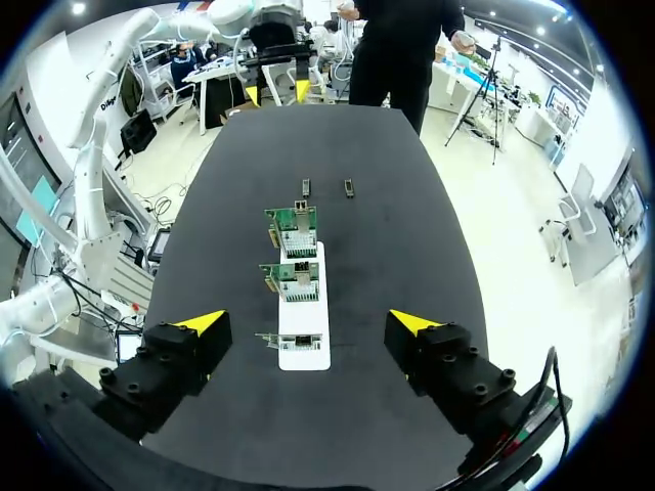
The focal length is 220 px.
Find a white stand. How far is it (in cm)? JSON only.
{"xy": [301, 317], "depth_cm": 33.5}
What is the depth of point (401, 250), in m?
0.391
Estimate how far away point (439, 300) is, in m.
0.334
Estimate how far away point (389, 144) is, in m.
0.565
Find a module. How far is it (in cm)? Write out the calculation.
Position in the image: (294, 281)
Opposite edges: (265, 281), (318, 281)
Size in pixels = 318 - 265 = 53 px
Actual size ≈ 6.6 cm
Distance = focal length * actual size / size in pixels = 220 * 6.6 / 53 = 27.4 cm
